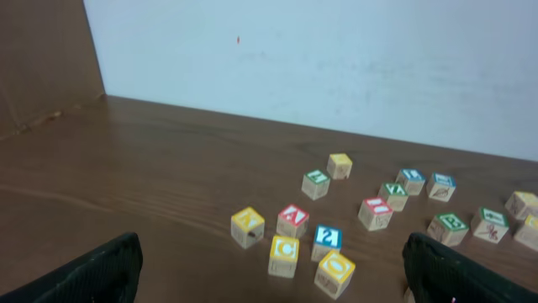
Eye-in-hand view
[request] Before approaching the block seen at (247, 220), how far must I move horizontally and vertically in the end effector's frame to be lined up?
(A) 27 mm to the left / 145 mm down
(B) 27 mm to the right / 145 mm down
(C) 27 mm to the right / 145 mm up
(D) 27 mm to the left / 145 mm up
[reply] A
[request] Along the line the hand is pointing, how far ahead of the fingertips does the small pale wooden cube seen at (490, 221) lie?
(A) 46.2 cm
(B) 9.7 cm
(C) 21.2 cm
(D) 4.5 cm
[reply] C
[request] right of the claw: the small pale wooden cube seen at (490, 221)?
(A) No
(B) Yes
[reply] B
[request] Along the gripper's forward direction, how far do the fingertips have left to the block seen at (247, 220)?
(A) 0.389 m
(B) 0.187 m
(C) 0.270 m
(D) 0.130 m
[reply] B
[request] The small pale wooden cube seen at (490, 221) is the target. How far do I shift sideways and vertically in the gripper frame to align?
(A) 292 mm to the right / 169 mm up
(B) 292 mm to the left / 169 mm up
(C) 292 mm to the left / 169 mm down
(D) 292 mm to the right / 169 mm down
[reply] D
